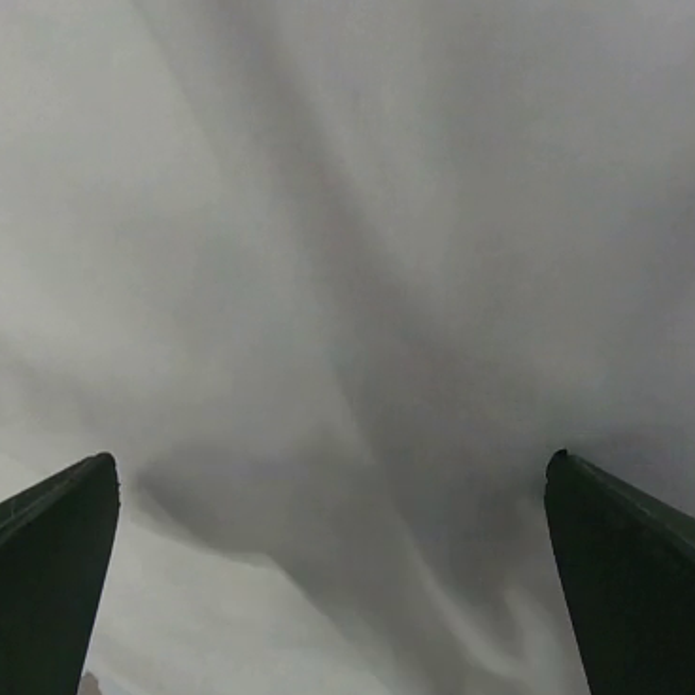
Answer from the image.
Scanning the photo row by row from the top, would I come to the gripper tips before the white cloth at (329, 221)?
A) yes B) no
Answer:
B)
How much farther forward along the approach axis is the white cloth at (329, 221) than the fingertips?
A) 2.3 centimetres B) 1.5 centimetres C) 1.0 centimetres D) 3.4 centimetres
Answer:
D)
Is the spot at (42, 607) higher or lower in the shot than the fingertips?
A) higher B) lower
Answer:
B)
